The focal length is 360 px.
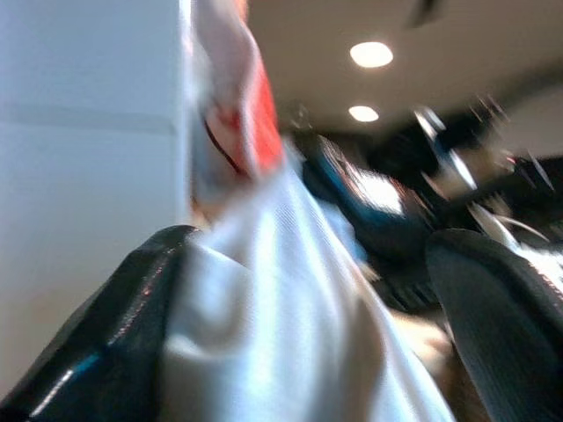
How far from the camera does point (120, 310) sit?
62mm

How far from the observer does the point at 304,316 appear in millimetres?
87

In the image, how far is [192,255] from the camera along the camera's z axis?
8.0 cm

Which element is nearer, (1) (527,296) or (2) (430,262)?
(1) (527,296)

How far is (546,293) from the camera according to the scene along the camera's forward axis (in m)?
0.066

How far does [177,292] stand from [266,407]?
0.029 meters

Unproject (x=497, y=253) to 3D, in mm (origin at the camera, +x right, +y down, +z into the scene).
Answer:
(47, 9, 77)

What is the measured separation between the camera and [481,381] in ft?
0.256

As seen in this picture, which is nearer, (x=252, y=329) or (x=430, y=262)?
(x=252, y=329)

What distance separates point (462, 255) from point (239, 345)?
0.055 m

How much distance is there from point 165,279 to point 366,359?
0.176ft

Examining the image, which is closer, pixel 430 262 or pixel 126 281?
pixel 126 281

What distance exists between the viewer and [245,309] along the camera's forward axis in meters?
0.080

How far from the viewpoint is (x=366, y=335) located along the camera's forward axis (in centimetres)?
9.3

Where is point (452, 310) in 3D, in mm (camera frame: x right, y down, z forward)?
(43, 25, 88)

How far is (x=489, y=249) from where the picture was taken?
8.0cm

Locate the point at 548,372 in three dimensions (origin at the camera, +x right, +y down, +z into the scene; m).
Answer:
(0.046, 0.027, 0.060)

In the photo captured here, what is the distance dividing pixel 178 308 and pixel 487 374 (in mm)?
68

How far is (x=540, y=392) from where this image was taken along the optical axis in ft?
0.205

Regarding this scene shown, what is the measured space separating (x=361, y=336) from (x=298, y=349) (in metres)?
0.022
